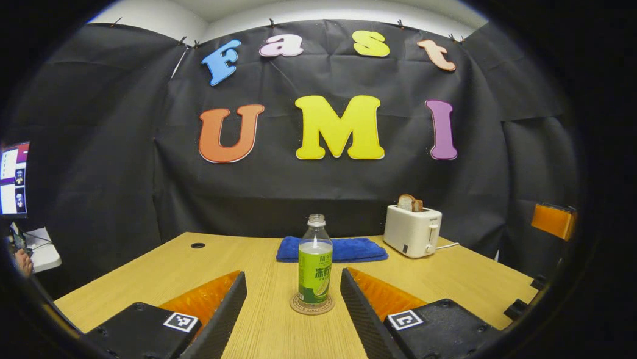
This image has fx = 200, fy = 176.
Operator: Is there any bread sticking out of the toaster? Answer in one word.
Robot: Yes
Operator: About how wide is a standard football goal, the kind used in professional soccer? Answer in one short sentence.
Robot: A standard soccer goal is about 7.32 metres wide.
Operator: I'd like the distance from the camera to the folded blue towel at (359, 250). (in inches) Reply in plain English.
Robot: I'd estimate 21.0 inches.
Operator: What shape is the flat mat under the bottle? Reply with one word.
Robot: Round
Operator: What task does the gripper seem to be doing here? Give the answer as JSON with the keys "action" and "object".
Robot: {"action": "reaching to grasp or releasing", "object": "bottle"}
